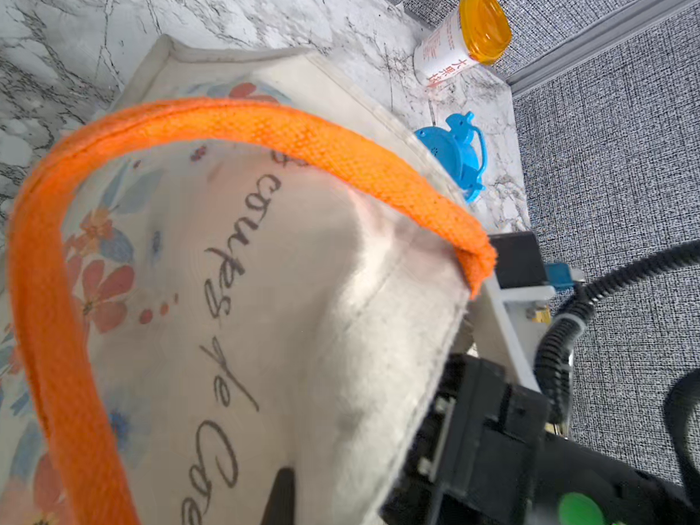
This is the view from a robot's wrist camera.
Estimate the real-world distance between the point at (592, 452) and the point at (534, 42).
The 3D distance between the point at (592, 452) and the point at (534, 42) comes to 0.83 m.
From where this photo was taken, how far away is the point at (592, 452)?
The distance from the camera to the point at (592, 452) is 0.16 m.
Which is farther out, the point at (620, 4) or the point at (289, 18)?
Between the point at (620, 4) and the point at (289, 18), the object deeper in the scene is the point at (620, 4).
